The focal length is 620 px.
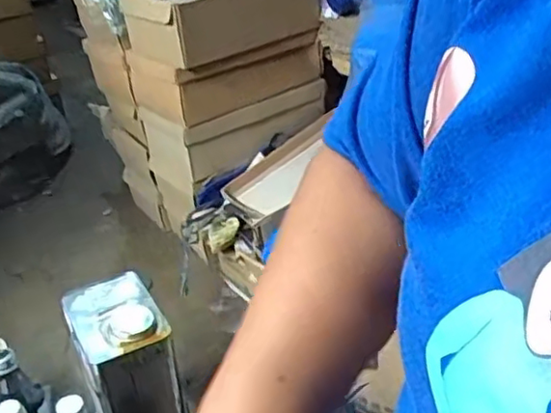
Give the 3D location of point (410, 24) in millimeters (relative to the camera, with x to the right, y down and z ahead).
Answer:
(58, -77, 267)

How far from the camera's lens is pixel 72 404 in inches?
28.34

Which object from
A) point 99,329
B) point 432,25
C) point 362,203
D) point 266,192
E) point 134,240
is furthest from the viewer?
point 134,240

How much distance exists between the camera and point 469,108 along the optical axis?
0.192 metres

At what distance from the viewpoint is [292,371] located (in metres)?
0.287

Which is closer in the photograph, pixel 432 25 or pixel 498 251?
pixel 498 251

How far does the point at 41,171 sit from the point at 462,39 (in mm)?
1495

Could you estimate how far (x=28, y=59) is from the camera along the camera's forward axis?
1799mm

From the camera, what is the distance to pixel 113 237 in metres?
1.371

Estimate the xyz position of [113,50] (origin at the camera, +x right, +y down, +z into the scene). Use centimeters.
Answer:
(-28.1, -26.9, 110.3)

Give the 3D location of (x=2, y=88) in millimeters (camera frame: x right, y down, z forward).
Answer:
(-643, -277, 1497)

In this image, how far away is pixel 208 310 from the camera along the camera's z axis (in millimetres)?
1130

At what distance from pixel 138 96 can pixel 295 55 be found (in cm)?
30.0

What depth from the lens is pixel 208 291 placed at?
1240 mm

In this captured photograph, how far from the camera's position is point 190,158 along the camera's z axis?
3.631 feet

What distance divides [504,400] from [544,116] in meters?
0.081

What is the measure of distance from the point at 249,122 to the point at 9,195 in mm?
693

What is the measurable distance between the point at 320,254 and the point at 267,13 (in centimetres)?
84.3

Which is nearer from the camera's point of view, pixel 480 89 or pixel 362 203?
pixel 480 89

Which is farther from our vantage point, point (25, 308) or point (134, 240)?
point (134, 240)

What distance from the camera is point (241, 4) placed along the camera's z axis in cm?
103.6

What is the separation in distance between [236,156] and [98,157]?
25.62 inches

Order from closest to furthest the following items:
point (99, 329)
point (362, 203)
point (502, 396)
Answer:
point (502, 396) → point (362, 203) → point (99, 329)
